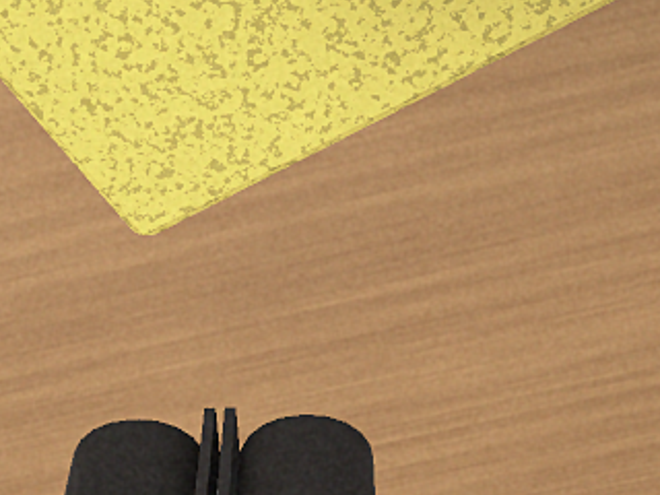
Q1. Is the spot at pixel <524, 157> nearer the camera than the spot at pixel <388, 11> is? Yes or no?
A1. no

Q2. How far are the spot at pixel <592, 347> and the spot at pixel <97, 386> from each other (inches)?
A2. 3.8

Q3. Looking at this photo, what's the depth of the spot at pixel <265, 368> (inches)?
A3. 9.2

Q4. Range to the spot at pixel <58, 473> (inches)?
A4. 9.9

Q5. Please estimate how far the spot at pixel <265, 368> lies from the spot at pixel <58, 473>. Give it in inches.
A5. 2.0

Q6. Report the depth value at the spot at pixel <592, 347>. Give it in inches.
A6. 9.2

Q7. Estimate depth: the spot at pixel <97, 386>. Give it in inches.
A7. 9.3

